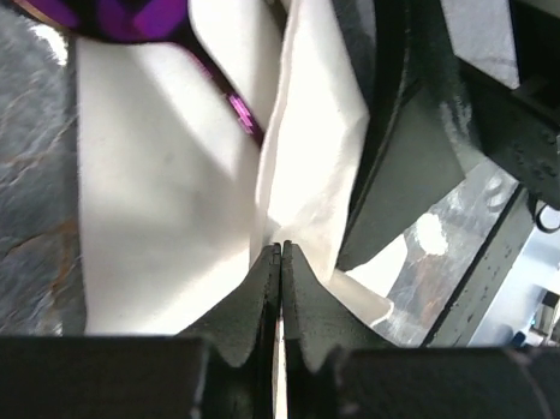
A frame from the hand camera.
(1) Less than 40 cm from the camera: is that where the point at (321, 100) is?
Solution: yes
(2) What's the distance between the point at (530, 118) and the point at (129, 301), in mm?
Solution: 132 mm
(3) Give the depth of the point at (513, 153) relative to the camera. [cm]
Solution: 17.1 cm
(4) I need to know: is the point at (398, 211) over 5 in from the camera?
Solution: yes
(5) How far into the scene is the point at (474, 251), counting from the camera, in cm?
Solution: 38.6 cm
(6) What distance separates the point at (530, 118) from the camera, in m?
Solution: 0.144 m
